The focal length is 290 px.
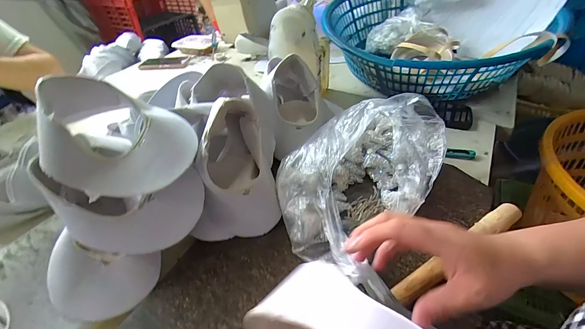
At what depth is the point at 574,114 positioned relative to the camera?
66.1 centimetres

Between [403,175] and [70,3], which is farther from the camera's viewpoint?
[70,3]

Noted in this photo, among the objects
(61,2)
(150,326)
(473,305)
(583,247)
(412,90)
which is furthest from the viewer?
(61,2)

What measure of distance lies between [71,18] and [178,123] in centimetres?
176.9

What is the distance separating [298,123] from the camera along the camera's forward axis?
508 mm

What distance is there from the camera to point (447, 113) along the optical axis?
64.7 centimetres

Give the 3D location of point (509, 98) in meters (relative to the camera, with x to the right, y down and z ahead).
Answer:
(0.461, -0.140, 0.618)

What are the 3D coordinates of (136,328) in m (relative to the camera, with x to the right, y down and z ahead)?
(-0.174, 0.183, 0.331)

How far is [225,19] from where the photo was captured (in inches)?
39.07

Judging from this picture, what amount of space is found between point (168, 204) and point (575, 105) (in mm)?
1756

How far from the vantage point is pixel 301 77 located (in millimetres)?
538

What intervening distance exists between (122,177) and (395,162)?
37.5cm

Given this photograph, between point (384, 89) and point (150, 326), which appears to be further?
point (384, 89)

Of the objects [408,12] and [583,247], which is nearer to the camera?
[583,247]

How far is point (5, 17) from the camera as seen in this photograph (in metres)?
1.453

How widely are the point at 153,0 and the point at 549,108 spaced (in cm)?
233.0

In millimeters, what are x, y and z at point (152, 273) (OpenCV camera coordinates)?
(-170, 132, 361)

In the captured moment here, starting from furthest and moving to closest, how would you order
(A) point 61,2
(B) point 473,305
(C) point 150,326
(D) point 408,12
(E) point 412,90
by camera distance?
1. (A) point 61,2
2. (D) point 408,12
3. (E) point 412,90
4. (C) point 150,326
5. (B) point 473,305

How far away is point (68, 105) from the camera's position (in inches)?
13.99

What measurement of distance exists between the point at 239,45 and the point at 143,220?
2.366 feet

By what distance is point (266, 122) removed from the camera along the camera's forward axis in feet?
1.576

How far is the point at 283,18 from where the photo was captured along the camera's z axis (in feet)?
1.799

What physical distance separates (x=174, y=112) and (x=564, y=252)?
45.5cm
